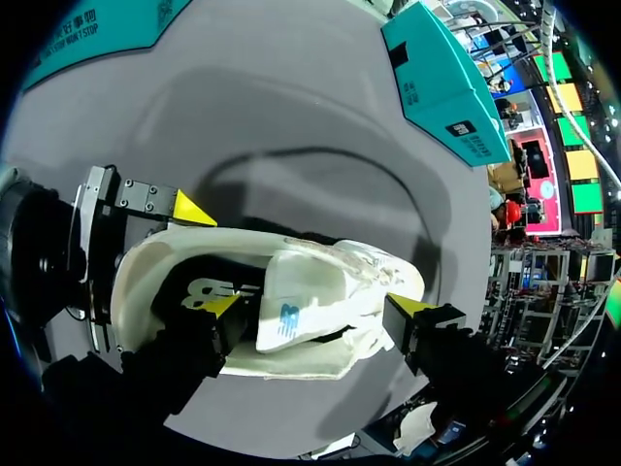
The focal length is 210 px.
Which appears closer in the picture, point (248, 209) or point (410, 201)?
point (248, 209)

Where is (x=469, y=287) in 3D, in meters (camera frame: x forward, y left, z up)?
(0.443, -0.439, -0.183)

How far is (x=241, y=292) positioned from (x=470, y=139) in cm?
48.0

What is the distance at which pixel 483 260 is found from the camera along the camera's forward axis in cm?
52.1

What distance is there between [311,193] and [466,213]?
1.455ft

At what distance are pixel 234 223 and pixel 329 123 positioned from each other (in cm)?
15.7

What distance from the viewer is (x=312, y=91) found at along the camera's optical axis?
0.216 m

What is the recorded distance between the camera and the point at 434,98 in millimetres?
241

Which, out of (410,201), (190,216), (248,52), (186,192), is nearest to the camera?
(190,216)

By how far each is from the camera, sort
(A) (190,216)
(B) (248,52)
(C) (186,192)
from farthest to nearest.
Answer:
(B) (248,52)
(C) (186,192)
(A) (190,216)

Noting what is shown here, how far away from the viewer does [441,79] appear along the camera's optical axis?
0.220 m

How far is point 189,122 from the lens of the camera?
0.497 feet

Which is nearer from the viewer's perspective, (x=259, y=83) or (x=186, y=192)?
(x=186, y=192)

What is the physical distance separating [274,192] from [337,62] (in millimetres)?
226

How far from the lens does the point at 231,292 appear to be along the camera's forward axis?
0.135 meters

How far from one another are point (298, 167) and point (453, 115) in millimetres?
288

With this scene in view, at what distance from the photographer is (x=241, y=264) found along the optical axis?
0.141m

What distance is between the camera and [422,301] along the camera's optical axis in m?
0.312

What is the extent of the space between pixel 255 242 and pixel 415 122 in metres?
0.356

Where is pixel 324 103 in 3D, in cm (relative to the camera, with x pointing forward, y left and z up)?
(22.3, -1.2, 14.8)

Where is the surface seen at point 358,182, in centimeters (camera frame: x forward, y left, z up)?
(24.3, -5.3, 5.1)

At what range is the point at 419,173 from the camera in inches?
12.26

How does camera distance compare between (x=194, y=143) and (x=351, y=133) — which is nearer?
(x=194, y=143)
